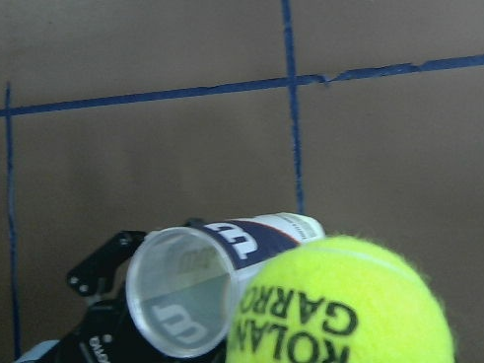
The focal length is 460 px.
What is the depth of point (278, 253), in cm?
31.8
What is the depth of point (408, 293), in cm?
12.9
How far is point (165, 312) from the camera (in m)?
0.30
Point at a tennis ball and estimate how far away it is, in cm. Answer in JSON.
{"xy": [338, 299], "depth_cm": 12.0}
